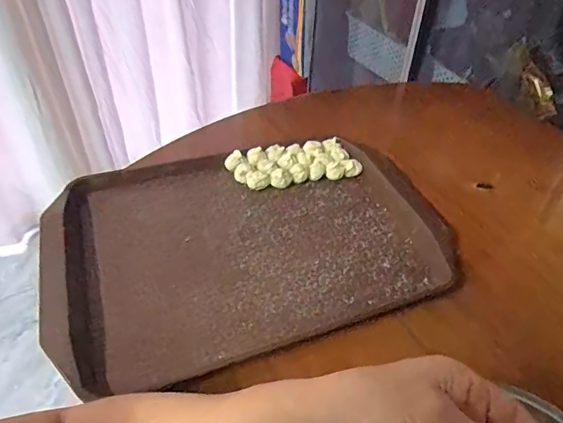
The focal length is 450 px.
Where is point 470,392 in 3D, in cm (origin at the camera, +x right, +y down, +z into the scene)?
(11.0, 10.5, 25.8)

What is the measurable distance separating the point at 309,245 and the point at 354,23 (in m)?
1.28

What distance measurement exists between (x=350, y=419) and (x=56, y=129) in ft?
5.02

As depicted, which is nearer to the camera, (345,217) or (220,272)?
(220,272)

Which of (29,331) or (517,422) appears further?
(29,331)

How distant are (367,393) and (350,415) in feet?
0.05

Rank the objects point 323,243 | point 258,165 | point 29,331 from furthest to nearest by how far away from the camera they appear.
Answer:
point 29,331 > point 258,165 > point 323,243

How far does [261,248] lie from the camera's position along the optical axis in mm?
510

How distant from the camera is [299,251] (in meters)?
0.51

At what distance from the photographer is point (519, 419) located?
26.0cm

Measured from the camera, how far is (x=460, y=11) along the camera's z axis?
108.1 centimetres

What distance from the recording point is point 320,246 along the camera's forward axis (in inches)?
20.49

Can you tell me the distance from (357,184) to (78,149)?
129.6cm

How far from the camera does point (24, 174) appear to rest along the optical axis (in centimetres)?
161.8

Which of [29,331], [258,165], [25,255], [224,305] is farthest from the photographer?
[25,255]

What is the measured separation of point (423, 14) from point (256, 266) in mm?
882

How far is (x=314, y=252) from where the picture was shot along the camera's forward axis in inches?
20.17

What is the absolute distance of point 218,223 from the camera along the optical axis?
0.53m

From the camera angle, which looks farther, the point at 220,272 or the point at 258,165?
the point at 258,165

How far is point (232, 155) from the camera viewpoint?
1.991ft

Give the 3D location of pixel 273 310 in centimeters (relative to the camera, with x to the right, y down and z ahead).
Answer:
(-0.8, 10.0, 45.7)

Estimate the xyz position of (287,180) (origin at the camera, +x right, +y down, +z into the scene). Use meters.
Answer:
(0.008, -0.042, 0.592)

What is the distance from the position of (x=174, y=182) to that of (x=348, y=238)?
23.5 cm
